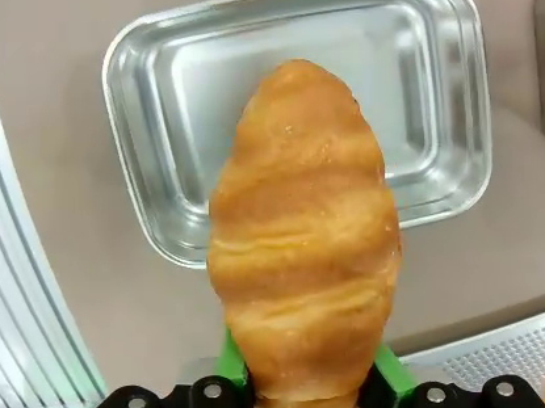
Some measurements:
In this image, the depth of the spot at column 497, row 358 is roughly 13.9 in.
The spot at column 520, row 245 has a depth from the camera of 12.5 in.
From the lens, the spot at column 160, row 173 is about 10.4 in away.
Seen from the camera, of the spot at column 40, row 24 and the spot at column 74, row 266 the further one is the spot at column 74, row 266.
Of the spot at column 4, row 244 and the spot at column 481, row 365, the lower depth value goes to the spot at column 481, row 365.
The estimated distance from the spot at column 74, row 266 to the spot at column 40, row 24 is 6.2 in.
